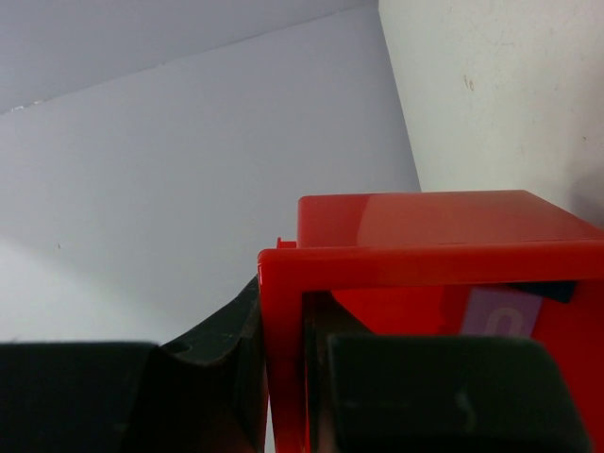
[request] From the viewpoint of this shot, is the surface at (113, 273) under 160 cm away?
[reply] Yes
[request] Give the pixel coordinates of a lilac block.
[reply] (500, 316)
